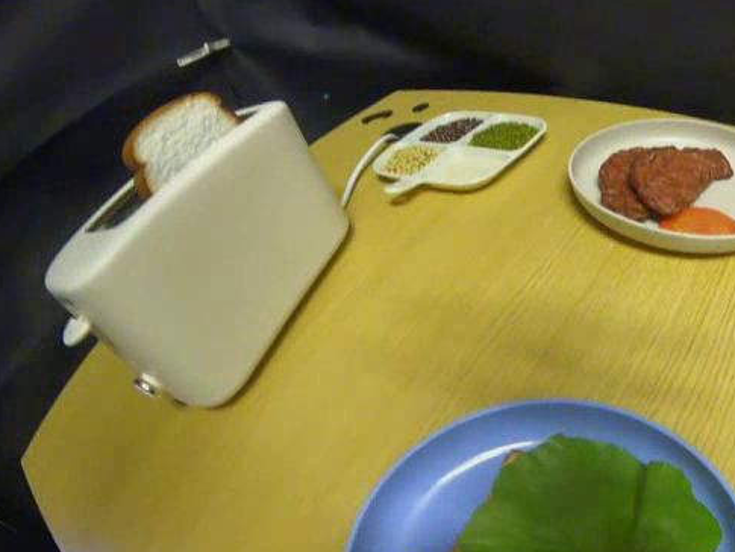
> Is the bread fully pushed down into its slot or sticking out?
Sticking out of the top
> Check: the compartment dish seen at (459,152) nearer than 1000 millimeters to camera?
Yes.
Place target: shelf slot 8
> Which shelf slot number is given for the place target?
Slot 8
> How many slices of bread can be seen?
There is one slice of bread.
> Which one is less deep in the scene, pixel (590,56) or the white toaster seen at (202,255)?
The white toaster seen at (202,255).
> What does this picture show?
A wooden-topped table holds a white toaster with a slice of bread, a divided dish of beans and grains, a plate of meat, and a blue plate with a green leaf on it.
> Work out how far pixel (328,373) is from the camera's viewpoint.
Around 345 millimeters.
